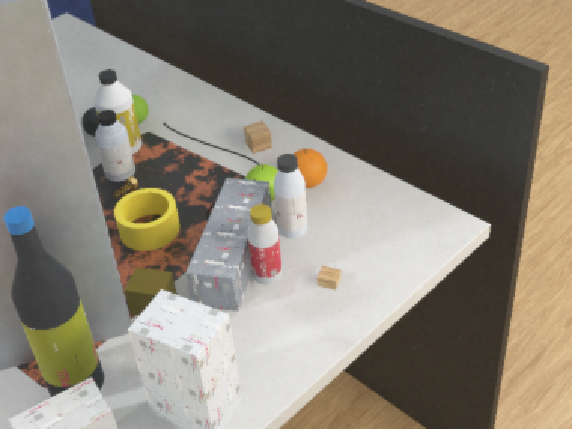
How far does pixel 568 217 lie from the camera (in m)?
2.42

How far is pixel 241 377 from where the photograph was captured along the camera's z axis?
3.672 ft

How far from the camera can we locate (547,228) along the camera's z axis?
2.39m

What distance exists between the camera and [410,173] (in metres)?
1.50

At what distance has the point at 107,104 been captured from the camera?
1.43 m

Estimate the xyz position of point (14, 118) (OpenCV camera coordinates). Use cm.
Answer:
(-30.3, -10.7, 91.9)

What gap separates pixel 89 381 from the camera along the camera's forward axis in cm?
103.6

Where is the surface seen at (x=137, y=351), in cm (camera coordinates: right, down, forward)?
(-17.6, 16.3, 99.6)

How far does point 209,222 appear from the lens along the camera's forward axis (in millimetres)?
1253

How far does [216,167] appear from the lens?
1461mm

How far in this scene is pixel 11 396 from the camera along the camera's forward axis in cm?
111.7
